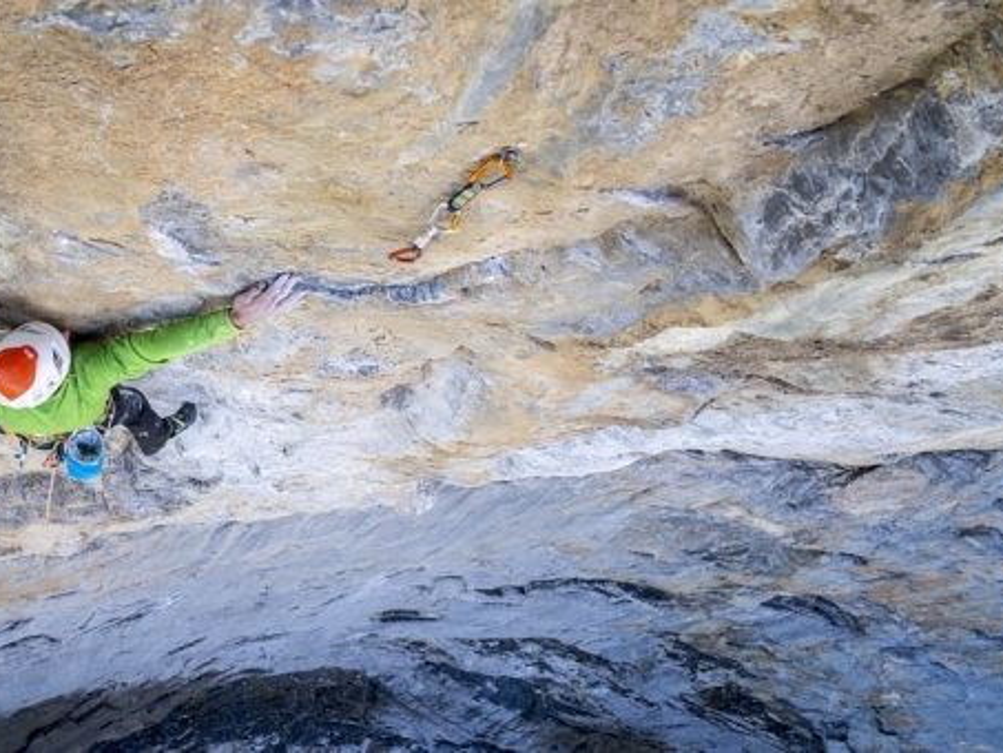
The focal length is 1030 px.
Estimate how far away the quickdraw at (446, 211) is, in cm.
256.1
